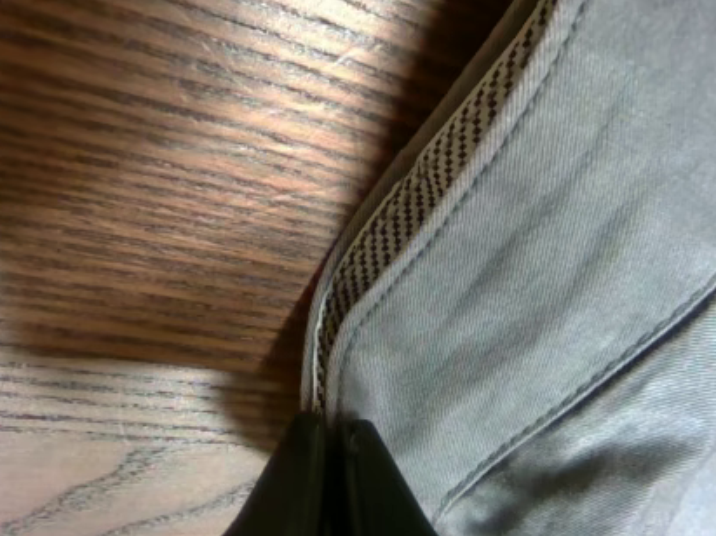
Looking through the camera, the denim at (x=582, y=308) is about 0.124 meters away.
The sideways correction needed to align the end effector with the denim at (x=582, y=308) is 0.055 meters to the right.
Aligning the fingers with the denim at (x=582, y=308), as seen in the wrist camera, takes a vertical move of 0.004 meters up.
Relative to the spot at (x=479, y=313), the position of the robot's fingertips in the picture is lower.
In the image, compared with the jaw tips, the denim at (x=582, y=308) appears higher.
